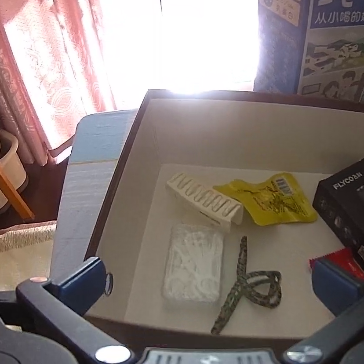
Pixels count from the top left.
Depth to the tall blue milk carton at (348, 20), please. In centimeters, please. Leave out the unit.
29.4

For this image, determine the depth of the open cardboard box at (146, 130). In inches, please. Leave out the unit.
13.5

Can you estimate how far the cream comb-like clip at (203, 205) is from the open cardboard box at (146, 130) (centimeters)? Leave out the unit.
10.0

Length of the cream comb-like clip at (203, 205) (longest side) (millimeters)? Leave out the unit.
88

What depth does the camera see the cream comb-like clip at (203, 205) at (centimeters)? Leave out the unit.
32.9

